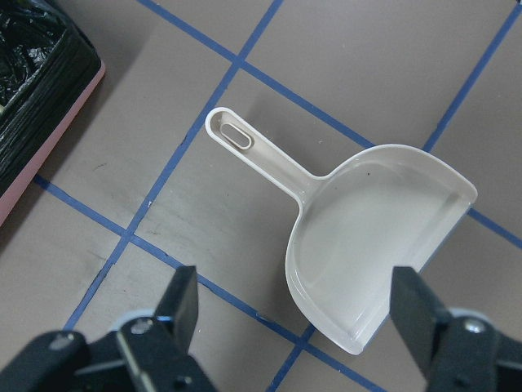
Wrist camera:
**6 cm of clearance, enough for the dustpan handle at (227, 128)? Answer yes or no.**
yes

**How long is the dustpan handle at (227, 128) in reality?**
Maybe 14.9 cm.

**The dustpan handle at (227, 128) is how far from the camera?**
It's 43.9 cm away.

